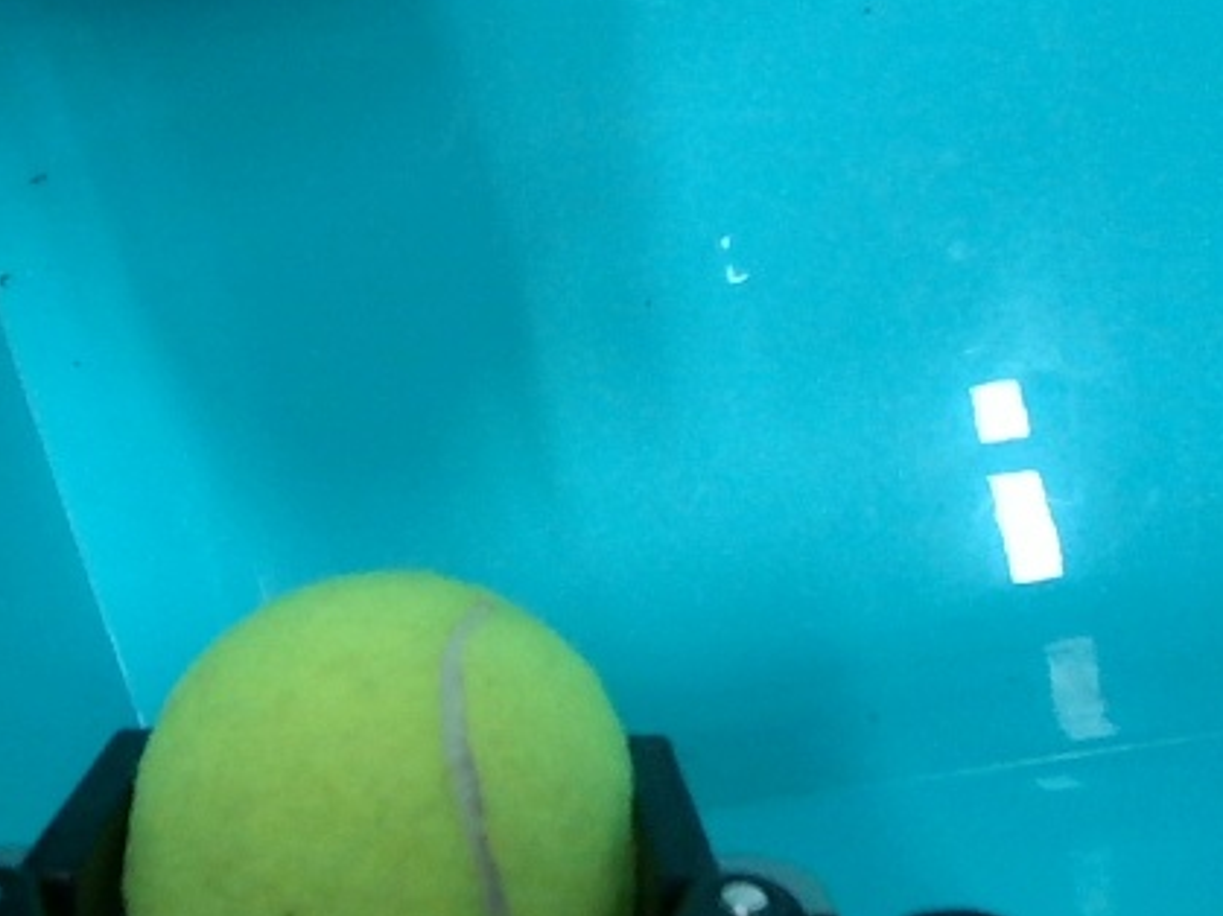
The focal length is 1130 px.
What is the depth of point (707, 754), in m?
0.236
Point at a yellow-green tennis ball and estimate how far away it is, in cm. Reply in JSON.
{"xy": [380, 867], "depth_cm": 11.5}
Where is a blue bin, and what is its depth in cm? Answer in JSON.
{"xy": [731, 167], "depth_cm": 21.2}
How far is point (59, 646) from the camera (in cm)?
24.1
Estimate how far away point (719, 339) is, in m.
0.219
